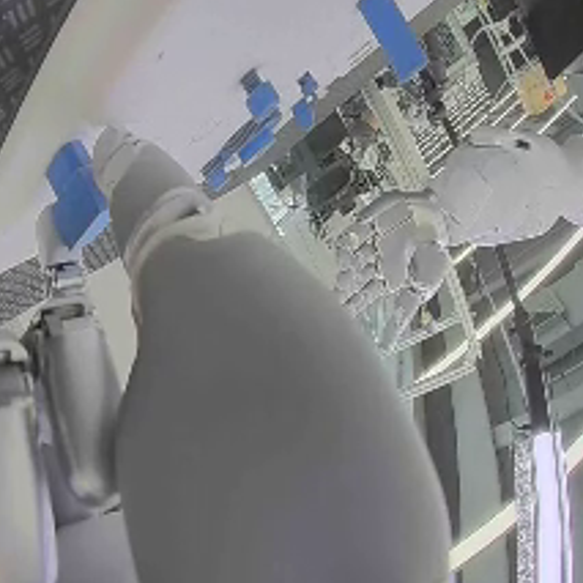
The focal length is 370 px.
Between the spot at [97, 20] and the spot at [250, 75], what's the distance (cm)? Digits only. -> 7.7
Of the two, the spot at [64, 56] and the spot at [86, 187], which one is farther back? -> spot at [86, 187]
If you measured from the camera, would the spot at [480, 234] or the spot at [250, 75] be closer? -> spot at [250, 75]
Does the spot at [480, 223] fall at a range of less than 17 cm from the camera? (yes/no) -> no
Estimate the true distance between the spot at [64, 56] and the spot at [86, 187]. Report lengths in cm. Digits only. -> 3.8
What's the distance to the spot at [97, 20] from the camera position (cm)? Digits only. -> 7.0
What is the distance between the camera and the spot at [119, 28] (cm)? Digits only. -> 7.2
